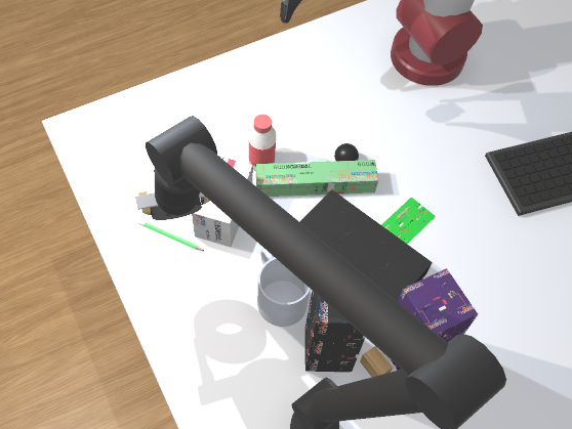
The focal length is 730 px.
sensor-to-pixel (488, 413) distance: 1.10 metres
farther from camera (the block at (375, 362) vs the ball at (346, 153)): The ball
depth to the card at (408, 220): 1.25 metres
camera distance the bottle at (261, 141) minus pixel (189, 165): 0.48 metres
